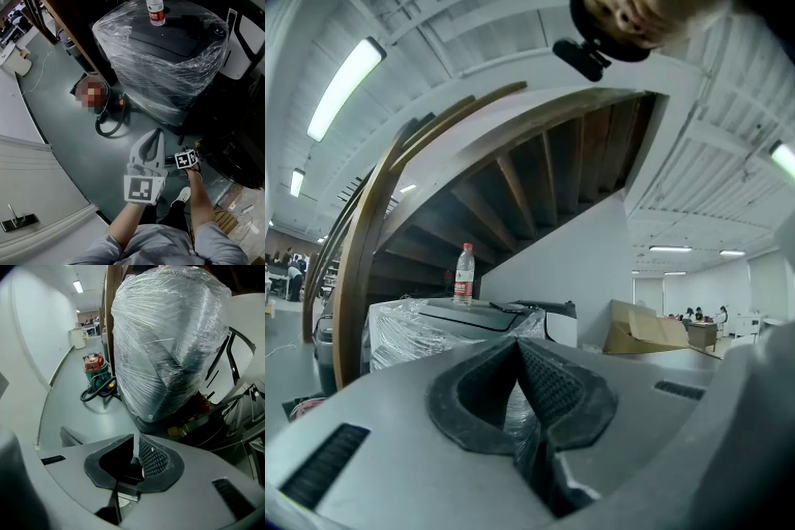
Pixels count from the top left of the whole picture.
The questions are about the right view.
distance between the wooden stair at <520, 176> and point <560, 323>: 106.6 centimeters.
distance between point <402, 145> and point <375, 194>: 41.7 centimeters.
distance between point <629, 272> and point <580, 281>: 55.3 centimeters.
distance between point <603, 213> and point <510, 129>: 140.1 centimeters.
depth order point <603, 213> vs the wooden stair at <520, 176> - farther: Point <603, 213>.
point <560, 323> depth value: 111.4 centimeters.
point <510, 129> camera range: 60.1 centimeters.
